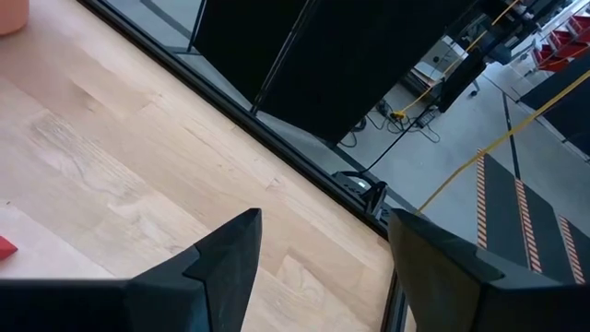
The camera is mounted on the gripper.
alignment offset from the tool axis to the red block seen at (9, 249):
Left 251 mm / down 95 mm
